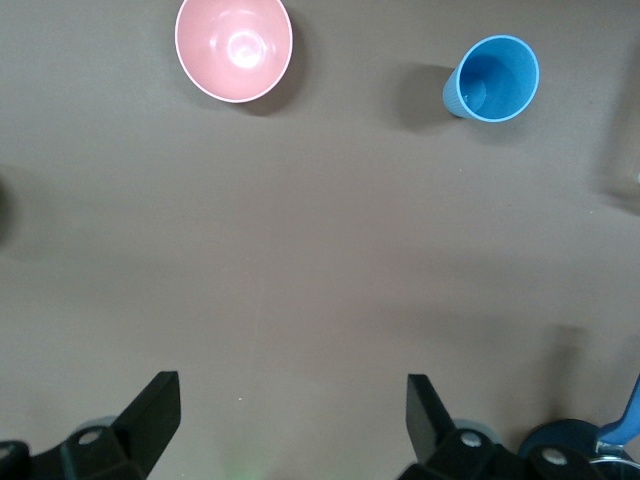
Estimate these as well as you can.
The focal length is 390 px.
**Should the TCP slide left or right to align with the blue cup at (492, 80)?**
right

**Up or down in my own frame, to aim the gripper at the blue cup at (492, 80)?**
up

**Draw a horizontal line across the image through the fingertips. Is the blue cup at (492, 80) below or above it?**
above

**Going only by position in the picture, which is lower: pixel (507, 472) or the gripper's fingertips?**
pixel (507, 472)

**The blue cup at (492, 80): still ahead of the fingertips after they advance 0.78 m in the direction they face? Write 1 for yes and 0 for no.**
0

